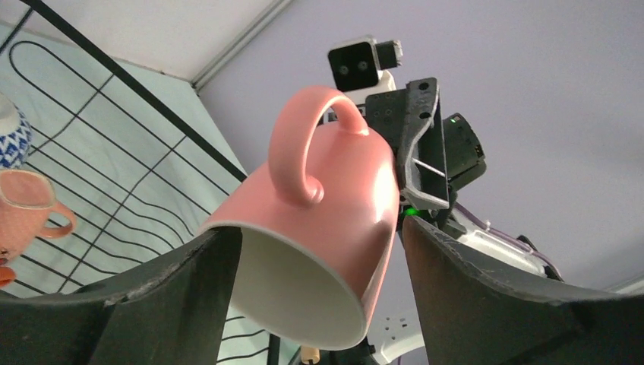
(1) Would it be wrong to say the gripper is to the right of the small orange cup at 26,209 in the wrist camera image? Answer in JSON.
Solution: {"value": "no"}
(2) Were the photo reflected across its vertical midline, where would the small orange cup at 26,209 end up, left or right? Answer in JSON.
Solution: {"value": "right"}
